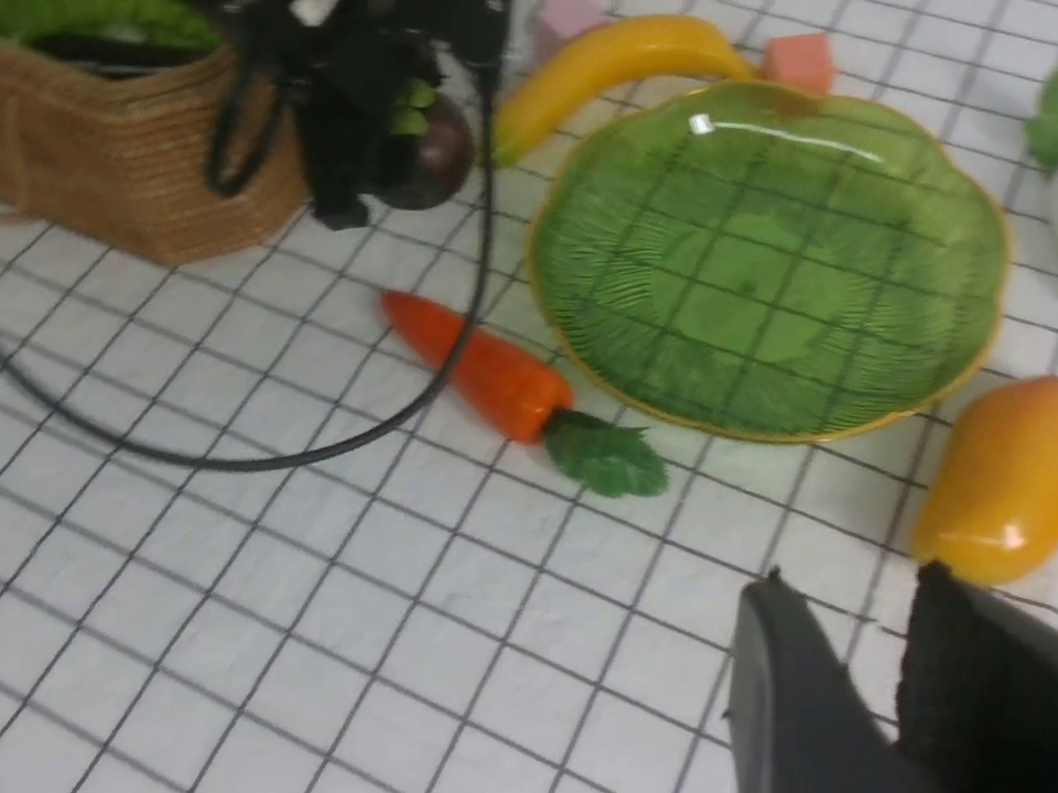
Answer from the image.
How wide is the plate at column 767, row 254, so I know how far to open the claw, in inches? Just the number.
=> 9.7
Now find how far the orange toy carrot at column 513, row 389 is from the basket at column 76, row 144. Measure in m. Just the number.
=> 0.274
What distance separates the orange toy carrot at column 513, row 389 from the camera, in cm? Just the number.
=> 50.3
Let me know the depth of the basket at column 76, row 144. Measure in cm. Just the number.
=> 54.5
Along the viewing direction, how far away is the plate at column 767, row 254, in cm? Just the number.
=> 58.1
